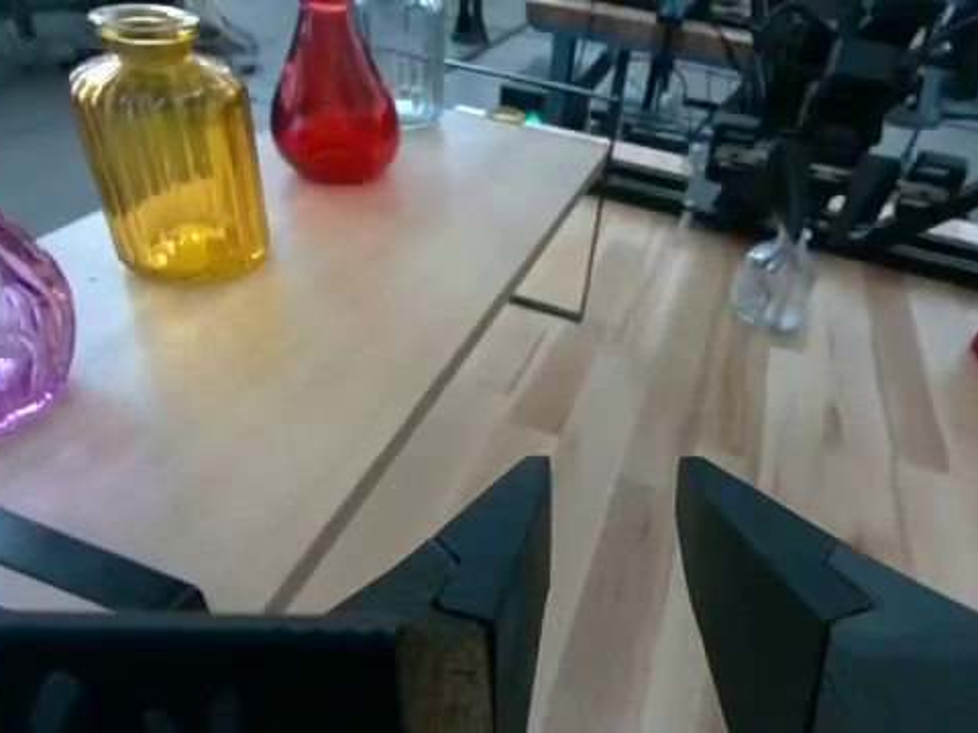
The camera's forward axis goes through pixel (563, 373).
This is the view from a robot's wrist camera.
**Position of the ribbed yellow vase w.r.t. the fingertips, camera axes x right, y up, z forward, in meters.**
-0.151, 0.114, 0.120

